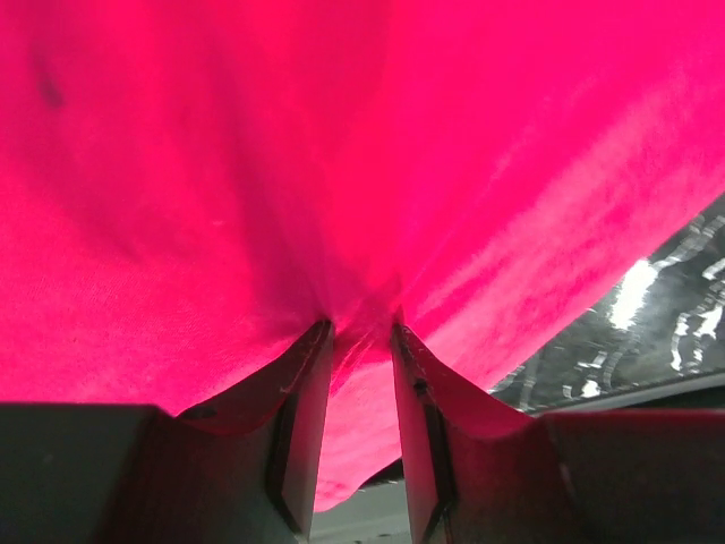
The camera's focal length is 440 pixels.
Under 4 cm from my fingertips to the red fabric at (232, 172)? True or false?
False.
